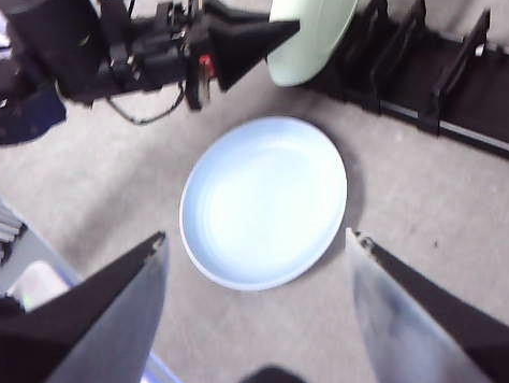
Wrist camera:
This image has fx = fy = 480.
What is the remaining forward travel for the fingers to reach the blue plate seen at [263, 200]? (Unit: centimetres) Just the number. 39
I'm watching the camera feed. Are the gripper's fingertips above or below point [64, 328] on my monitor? Above
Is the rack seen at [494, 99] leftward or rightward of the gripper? right
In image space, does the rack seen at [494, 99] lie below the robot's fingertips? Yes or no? No
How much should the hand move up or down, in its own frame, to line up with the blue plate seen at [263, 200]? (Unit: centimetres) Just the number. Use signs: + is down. 18
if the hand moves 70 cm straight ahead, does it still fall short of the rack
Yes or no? No
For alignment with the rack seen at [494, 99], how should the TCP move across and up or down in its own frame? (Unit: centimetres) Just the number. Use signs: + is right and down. (23, 6)
